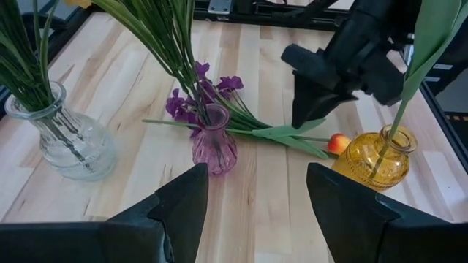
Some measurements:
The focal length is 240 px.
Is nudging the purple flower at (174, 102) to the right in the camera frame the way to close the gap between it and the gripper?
Yes.
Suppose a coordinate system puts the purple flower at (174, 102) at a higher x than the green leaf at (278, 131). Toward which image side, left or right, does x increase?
Left.
